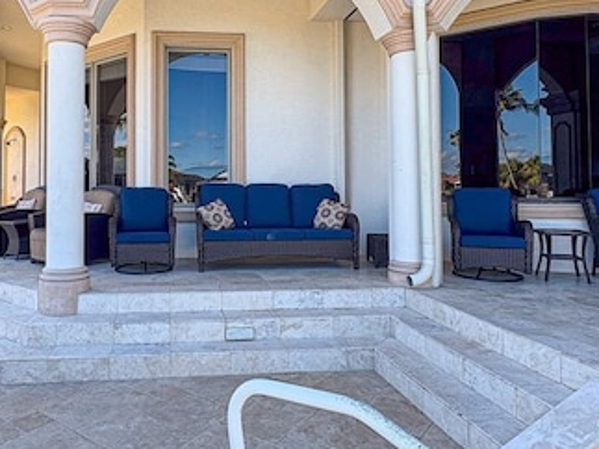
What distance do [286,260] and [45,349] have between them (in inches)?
116

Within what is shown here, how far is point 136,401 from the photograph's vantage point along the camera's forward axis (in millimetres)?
3204

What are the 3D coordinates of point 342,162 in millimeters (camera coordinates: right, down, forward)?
(484, -829, 6395)

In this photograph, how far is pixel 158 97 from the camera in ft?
19.0

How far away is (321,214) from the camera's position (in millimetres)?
5607

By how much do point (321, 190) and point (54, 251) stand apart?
3.22 metres

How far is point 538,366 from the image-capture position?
129 inches

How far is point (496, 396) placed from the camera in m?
3.20

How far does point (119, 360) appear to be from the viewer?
3.53 m

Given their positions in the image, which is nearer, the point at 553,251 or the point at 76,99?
the point at 76,99

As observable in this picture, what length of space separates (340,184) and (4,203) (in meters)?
7.68

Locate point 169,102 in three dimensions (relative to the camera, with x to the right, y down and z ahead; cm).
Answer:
(-171, -158, 594)

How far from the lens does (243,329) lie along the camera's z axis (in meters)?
4.01

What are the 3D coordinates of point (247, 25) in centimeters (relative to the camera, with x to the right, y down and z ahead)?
(-71, -262, 607)

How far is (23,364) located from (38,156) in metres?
6.53

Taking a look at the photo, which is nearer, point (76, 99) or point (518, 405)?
point (518, 405)

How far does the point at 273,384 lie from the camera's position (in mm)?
1434

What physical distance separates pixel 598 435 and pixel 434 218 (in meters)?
2.44

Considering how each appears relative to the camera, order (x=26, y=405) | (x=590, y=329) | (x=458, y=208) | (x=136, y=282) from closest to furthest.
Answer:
(x=26, y=405) → (x=590, y=329) → (x=136, y=282) → (x=458, y=208)

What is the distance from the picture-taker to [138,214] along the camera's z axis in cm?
514

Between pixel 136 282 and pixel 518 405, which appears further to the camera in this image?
pixel 136 282

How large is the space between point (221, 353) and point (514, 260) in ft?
10.1

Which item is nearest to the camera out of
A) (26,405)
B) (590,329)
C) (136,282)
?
(26,405)
